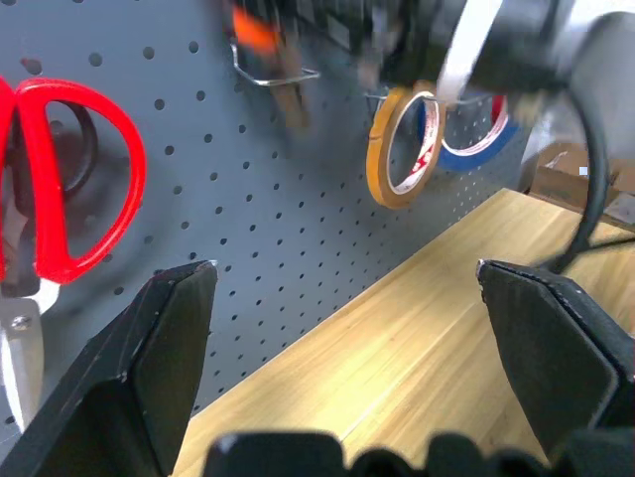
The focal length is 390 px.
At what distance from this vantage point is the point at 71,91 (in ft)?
0.463

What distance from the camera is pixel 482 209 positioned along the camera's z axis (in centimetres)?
56.6

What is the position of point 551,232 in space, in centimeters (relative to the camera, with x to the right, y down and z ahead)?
(32.6, -1.2, 54.2)

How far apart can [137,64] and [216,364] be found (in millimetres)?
229

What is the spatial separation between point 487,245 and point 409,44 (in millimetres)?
431

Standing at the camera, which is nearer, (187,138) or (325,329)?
(187,138)

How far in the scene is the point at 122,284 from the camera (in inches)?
8.84

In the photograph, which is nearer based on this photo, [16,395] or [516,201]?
[16,395]

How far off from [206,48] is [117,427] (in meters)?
0.190

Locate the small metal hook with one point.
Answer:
(273, 71)

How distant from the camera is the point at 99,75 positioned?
17.2cm

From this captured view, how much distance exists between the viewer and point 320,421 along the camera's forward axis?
0.317 m

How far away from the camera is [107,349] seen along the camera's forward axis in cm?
6.5

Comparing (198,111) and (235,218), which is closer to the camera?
(198,111)

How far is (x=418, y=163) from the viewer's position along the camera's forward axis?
12.71 inches

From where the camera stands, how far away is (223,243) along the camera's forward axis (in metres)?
0.266

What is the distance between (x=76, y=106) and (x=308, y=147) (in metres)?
0.150

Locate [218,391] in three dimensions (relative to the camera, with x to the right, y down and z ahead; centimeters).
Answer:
(-8.4, 12.9, 33.3)
